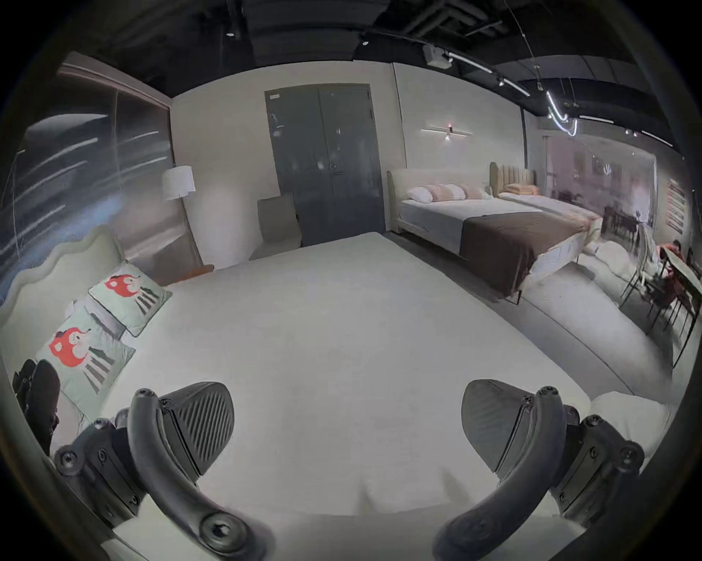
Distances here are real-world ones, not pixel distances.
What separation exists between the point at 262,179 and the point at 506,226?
273.5 cm

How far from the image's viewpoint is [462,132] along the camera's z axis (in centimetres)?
269.8

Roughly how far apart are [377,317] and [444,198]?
253.2 cm

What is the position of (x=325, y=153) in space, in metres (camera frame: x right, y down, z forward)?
(-0.340, -1.714, 2.430)

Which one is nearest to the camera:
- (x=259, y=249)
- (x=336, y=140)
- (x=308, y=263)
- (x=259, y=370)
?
(x=259, y=370)

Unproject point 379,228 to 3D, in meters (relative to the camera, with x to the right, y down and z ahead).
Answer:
(0.445, -0.836, 3.146)

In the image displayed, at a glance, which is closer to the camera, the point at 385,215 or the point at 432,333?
the point at 432,333

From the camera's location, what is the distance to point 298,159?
7.742ft

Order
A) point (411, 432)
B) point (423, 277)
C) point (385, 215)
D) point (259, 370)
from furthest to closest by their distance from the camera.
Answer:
point (385, 215)
point (423, 277)
point (259, 370)
point (411, 432)

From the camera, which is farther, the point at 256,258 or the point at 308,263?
the point at 256,258

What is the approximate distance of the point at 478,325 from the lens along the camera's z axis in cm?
53.4

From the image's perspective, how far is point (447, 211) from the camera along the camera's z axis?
1.91 meters

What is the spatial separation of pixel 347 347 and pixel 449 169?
346.5 centimetres

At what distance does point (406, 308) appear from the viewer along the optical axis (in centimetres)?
65.5

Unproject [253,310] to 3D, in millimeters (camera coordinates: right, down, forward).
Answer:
(-377, 112, 747)

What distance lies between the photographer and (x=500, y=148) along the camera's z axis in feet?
9.86

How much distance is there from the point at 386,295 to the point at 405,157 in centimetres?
282.9

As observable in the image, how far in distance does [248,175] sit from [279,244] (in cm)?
131.4

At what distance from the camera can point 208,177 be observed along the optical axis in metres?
2.05

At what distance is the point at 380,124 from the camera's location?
2411mm

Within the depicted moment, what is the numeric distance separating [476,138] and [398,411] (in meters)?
4.42

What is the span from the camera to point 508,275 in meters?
1.26
